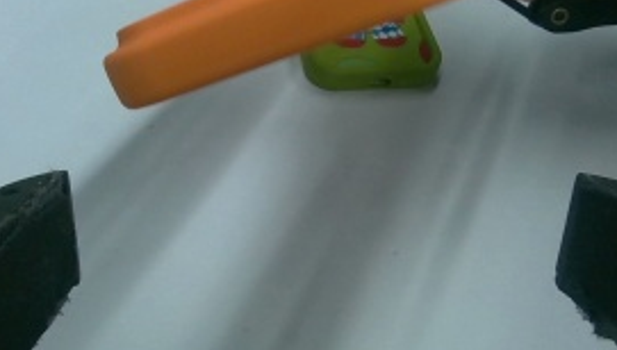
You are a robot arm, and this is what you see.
From the viewpoint of this photo, the point at x=235, y=348 is 8 inches away.
The actual distance between the point at x=467, y=62 and the point at x=508, y=257 is close to 5 inches.
The estimated depth of the point at x=508, y=257 from the camera is 9 inches.
